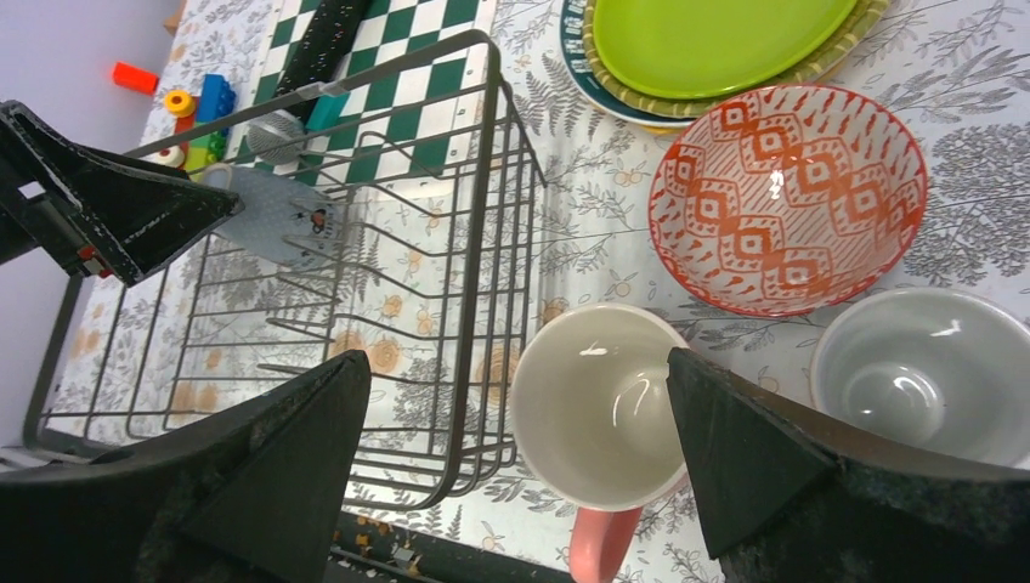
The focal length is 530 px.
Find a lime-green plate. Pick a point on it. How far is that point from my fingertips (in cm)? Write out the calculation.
Where the fingertips would meet: at (517, 362), depth ≈ 14.9 cm
Lime-green plate: at (688, 49), depth ≈ 30.4 cm
Forward = object depth − fingertip depth = 30.4 − 14.9 = 15.5 cm
Right of the fingertips ≈ 9.9 cm
Down from the fingertips ≈ -16.3 cm
Straight-line distance = √(forward² + right² + down²) = √(15.5² + 9.9² + (-16.3)²) = 24.6 cm
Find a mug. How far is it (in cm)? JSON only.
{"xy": [592, 412], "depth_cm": 26.6}
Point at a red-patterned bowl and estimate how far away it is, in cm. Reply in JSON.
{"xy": [788, 187], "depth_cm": 28.4}
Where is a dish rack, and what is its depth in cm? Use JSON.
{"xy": [248, 321], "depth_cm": 49.1}
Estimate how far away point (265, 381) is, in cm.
45.8
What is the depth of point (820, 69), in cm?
26.3
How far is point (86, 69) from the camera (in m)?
0.729
